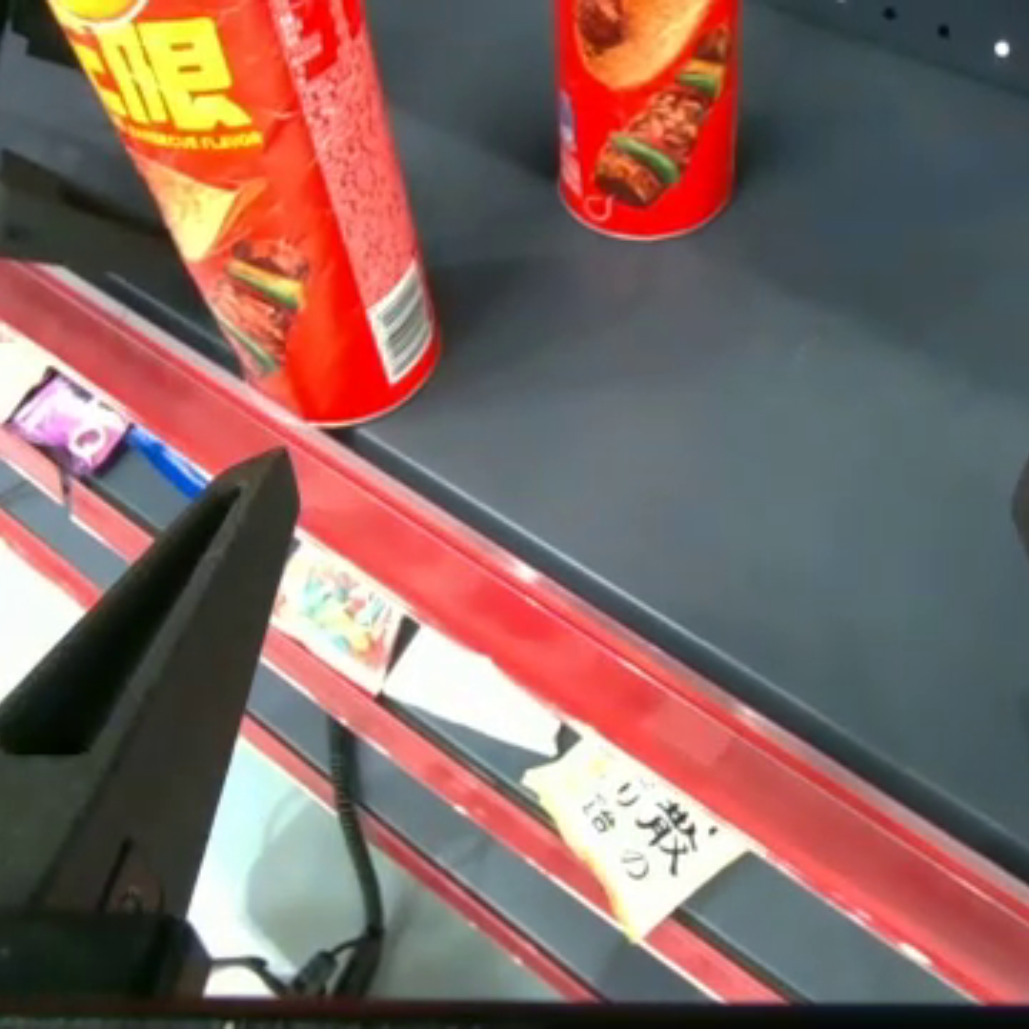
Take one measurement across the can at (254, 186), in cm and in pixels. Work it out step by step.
True span ~ 6.0 cm
Edge pixels: (171, 231), (384, 119)
Span in the image = sqrt((384 - 171)**2 + (231 - 119)**2) = 241 px
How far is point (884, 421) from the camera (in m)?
0.29
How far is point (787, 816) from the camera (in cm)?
24.9
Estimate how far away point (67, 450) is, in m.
0.80
